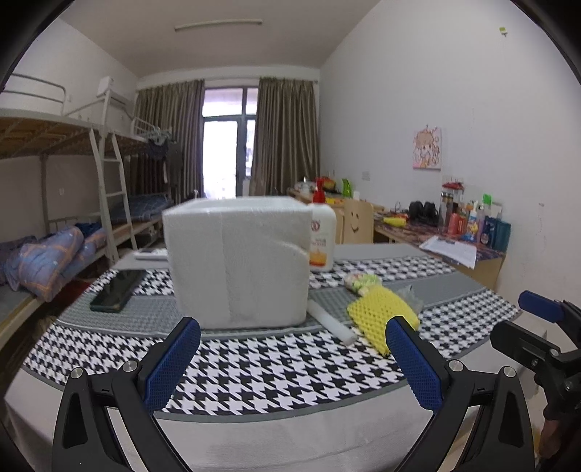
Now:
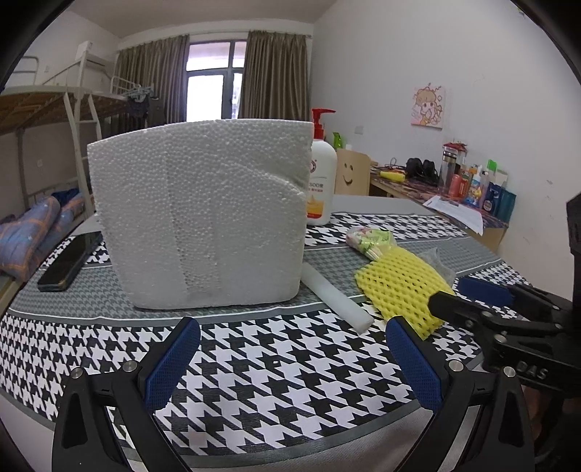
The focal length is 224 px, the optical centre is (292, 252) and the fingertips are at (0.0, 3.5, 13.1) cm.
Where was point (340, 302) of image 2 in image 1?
[334, 326]
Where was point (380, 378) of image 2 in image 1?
[359, 373]
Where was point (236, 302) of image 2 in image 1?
[262, 325]
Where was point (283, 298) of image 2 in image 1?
[295, 323]
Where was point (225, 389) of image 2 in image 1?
[255, 376]
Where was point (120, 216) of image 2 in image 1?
[187, 264]
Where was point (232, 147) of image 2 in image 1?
[264, 227]
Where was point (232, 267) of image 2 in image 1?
[261, 301]
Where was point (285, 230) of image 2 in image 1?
[296, 278]
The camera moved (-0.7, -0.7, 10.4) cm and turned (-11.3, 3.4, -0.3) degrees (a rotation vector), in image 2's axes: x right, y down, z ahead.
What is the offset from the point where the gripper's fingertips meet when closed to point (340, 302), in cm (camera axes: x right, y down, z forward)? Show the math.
Match in image 1: (334, 326)
Lens distortion: too large to triangulate
Depth by eye: about 21.0 cm
Right of the camera: about 4.6 cm
Down from the camera: about 4.9 cm
From the fingertips = (right, down, depth) - fingertips = (4.6, 4.9, 21.0) - (0.0, 3.5, 13.1) = (4.6, 1.4, 7.9) cm
Between the fingers? no
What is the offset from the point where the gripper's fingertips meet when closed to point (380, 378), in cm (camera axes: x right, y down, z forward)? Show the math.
Match in image 1: (359, 373)
Lens distortion: large, but it has little effect on this depth
With the camera's turn undone = (359, 373) rotated by (11.3, -3.4, 0.3) degrees = (340, 320)
Shift in y = 320 - 378 = -58 px
Pixels from centre = 320 - 252 = 68 px
Depth = (focal length * move down - pixels from centre * move ahead) / shift = (224 * (-0.7) - 68 * 10.4) / (-58) = (-156.8 - 707.2) / (-58) = -864 / (-58) = 14.9 cm
Right of the camera: about 7.1 cm
Down from the camera: about 10.1 cm
From the fingertips = (right, down, depth) - fingertips = (7.1, 10.1, 14.9) - (0.0, 3.5, 13.1) = (7.1, 6.6, 1.8) cm
Between the fingers? no
